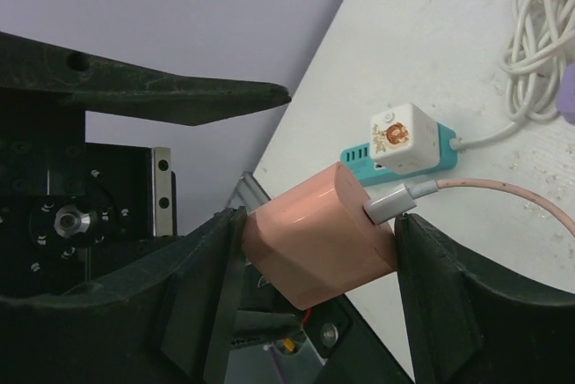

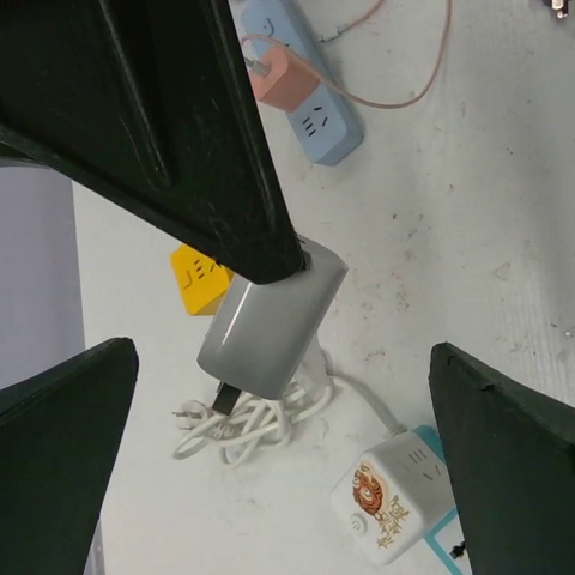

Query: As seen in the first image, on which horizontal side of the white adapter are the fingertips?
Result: left
